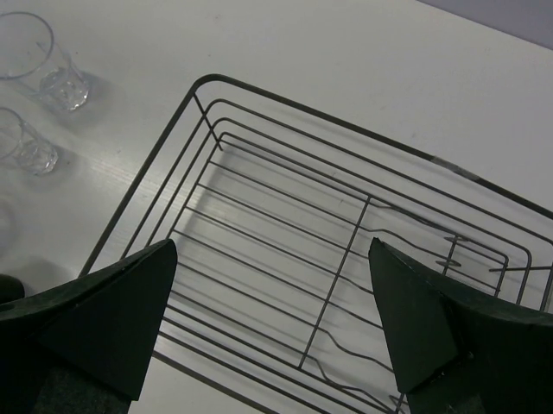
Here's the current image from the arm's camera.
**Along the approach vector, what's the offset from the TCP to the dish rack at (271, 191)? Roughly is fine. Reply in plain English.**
199 mm.

